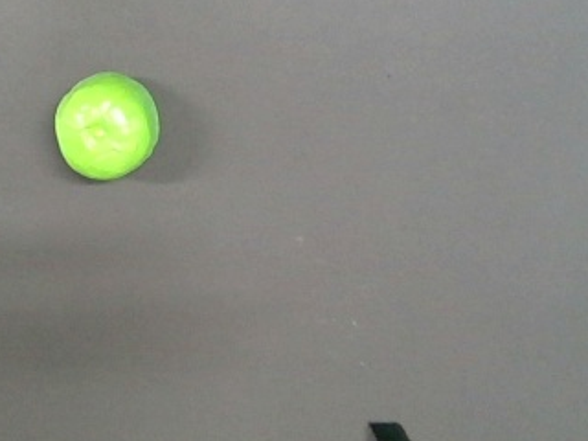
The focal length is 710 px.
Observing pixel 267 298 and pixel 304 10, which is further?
pixel 267 298

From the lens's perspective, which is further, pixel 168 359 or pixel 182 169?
pixel 168 359

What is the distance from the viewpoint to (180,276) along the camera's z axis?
0.583m

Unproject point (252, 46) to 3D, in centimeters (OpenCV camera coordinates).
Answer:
(-3.3, -13.4, 54.5)

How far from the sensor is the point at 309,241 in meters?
0.589

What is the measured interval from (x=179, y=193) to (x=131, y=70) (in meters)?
0.104

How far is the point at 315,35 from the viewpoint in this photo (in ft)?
1.799

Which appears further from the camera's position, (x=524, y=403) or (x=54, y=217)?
(x=524, y=403)

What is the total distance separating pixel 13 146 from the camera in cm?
53.9

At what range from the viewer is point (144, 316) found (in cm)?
58.8

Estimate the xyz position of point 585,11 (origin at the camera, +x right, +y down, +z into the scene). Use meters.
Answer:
(0.218, -0.159, 0.570)

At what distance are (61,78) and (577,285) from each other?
1.487 feet

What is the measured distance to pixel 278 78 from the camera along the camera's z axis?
553mm

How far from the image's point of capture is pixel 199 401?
24.15 inches

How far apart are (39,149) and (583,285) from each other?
45.9 centimetres

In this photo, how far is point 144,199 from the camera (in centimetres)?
56.3

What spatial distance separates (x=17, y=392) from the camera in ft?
1.940

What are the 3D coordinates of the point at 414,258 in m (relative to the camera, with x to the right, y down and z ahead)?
(0.096, 0.030, 0.604)

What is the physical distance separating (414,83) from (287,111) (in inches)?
3.94

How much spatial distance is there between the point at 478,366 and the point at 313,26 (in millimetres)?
318

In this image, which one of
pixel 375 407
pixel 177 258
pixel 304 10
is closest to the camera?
pixel 304 10

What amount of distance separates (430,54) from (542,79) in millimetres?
90

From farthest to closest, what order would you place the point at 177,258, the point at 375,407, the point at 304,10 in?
1. the point at 375,407
2. the point at 177,258
3. the point at 304,10
